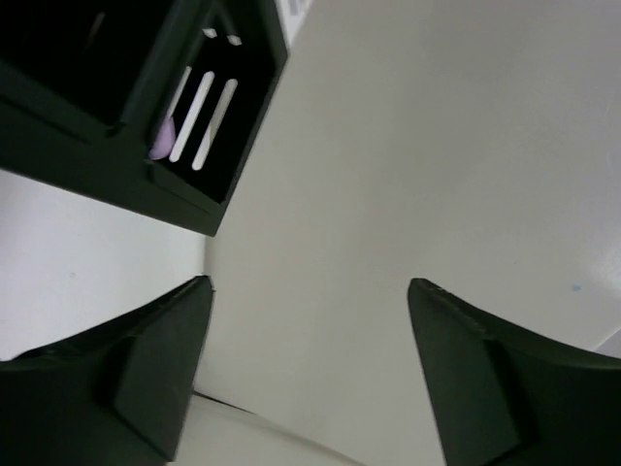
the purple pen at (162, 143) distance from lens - 12.8 centimeters
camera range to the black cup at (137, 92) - 10.4 centimeters
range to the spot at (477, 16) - 30.9 centimeters
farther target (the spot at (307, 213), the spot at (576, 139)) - The spot at (307, 213)
